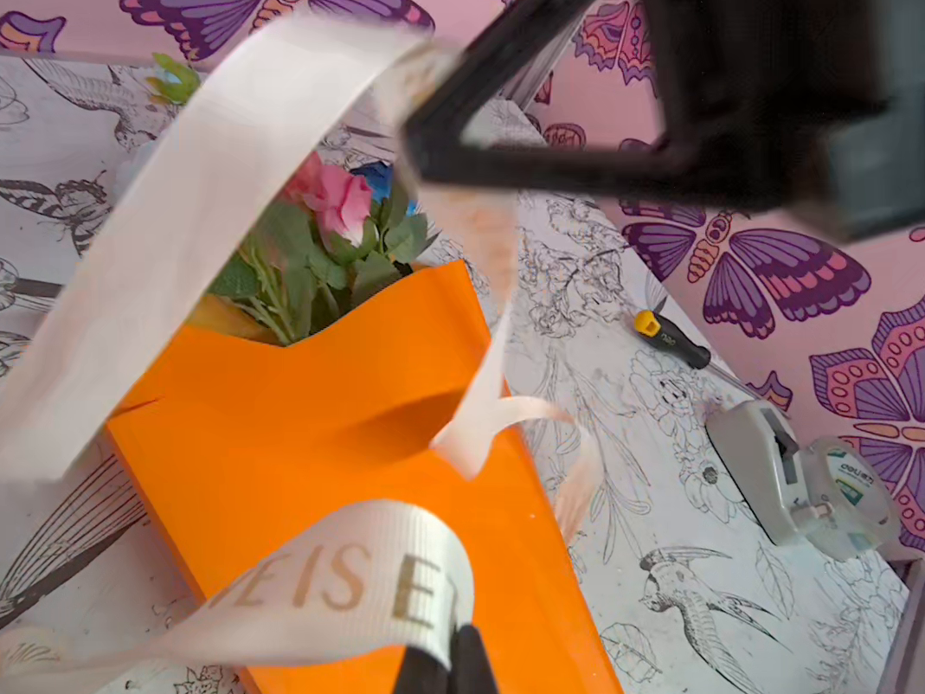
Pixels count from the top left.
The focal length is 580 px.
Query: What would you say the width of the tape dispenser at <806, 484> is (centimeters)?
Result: My estimate is 16.4 cm.
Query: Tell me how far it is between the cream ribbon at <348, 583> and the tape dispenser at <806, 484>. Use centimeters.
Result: approx 59.4 cm
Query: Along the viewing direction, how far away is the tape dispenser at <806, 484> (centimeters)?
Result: 54.8 cm or so.
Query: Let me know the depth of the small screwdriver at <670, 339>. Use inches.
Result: It's 23.8 in away.
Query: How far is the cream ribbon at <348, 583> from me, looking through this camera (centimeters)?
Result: That's 8.6 cm.
